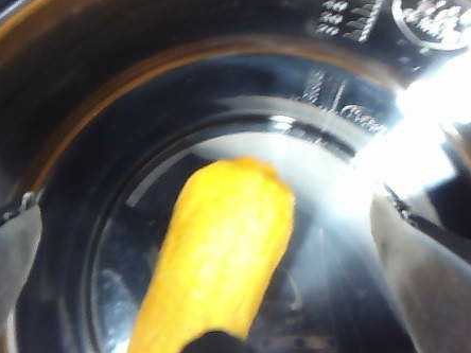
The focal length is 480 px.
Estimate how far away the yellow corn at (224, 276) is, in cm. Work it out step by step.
True size ≈ 3.7 cm
Opposite edges: (160, 255), (265, 290)
Size in the image = sqrt((265 - 160)^2 + (290 - 255)^2) = 111 px
Depth = focal length * true size / size in the image = 480 * 3.7 / 111 = 16.0 cm
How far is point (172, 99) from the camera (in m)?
0.202
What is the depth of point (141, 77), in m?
0.191
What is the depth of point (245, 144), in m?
0.212
